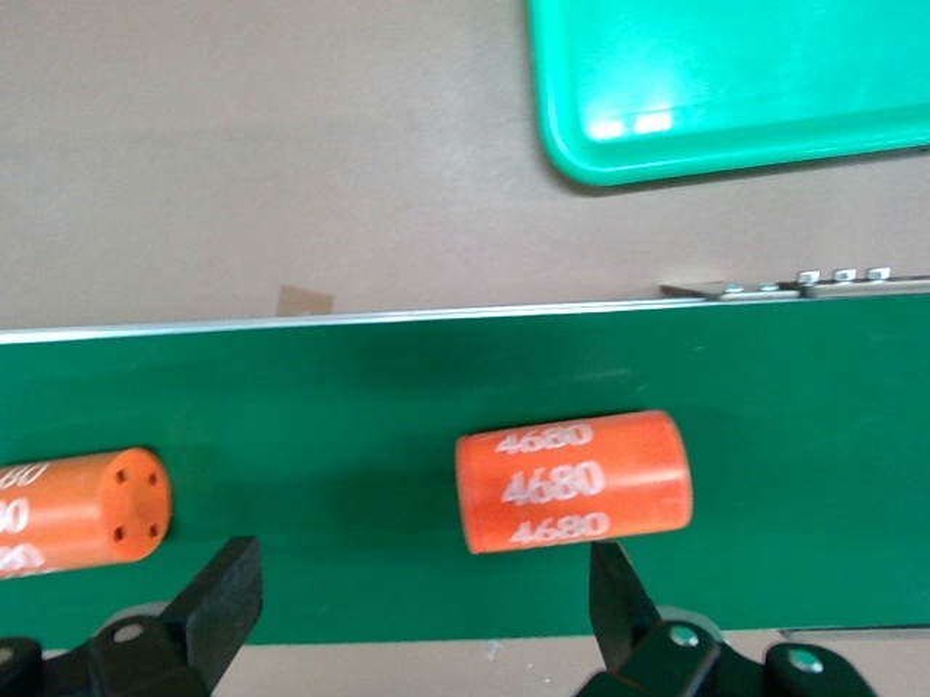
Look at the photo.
Operator: On a round trip from its current spot to the orange cylinder at (586, 479) and back, does the gripper's outbound leg head left in the camera view?
Robot: no
Operator: Measuring the orange cylinder at (586, 479)'s sideways offset from the gripper along the camera's left-to-right axis, is it negative or positive?
Robot: positive
